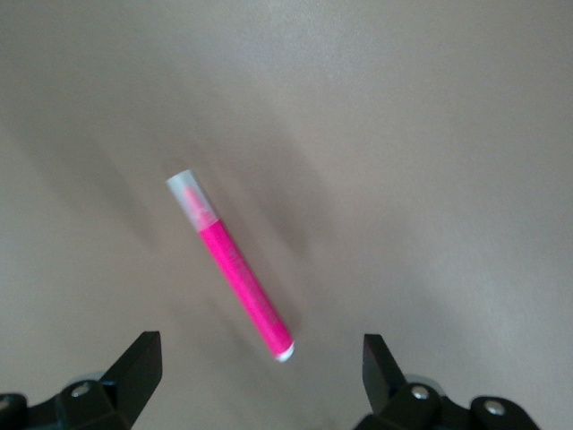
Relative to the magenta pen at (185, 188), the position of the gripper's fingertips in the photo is lower.
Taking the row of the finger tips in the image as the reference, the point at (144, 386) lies below it.
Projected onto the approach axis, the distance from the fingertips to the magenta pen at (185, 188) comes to 4.7 centimetres.
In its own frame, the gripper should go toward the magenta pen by 4.9 centimetres to the left and 7.1 centimetres up.
